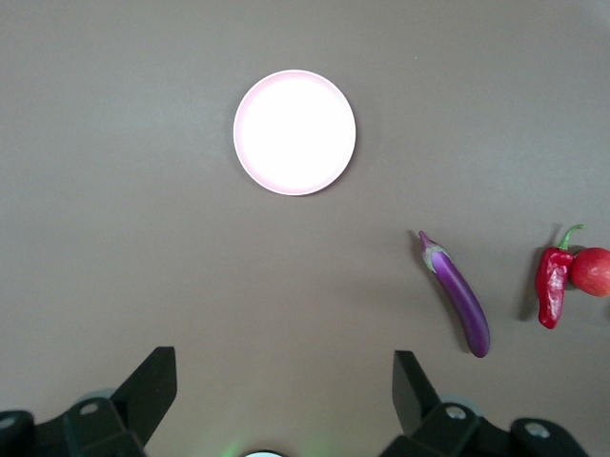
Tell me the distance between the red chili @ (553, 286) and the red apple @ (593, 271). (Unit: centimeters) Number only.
5.9
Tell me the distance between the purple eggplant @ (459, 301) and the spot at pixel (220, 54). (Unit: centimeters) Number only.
57.4
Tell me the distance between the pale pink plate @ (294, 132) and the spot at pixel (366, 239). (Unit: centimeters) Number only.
21.9
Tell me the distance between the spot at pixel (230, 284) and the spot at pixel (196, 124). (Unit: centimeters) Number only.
28.5
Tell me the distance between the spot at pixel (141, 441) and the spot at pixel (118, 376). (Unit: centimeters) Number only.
67.9
